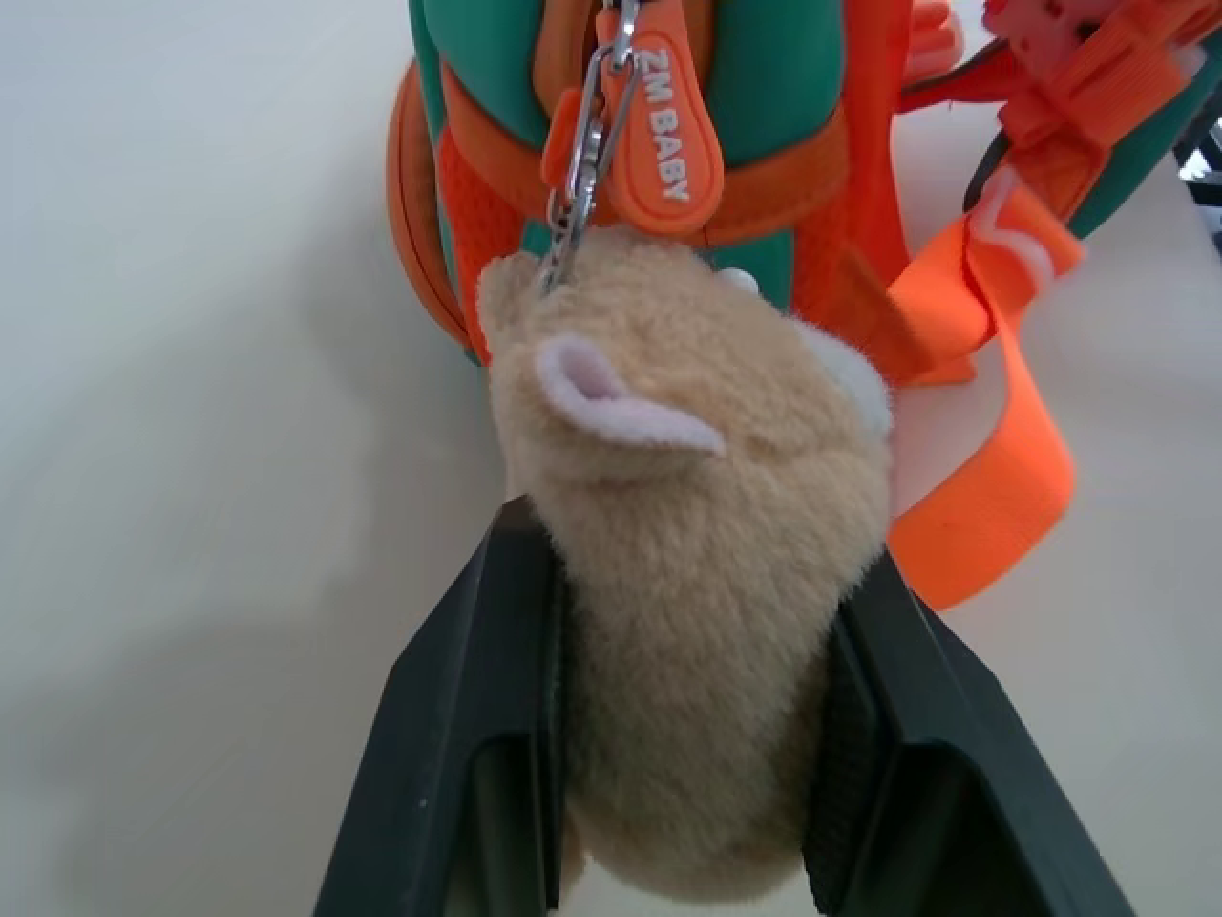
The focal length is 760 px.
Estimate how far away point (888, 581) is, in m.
0.068
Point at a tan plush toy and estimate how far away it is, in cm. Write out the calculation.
Position in the image: (695, 574)
Edge pixels: (570, 581), (885, 529)
Size in the image = √((885 − 570)² + (581 − 529)²) = 319 px
Real size ≈ 2.9 cm
Depth = focal length × real size / size in the image = 760 × 2.9 / 319 = 6.9 cm
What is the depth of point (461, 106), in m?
0.115
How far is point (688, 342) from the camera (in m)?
0.071
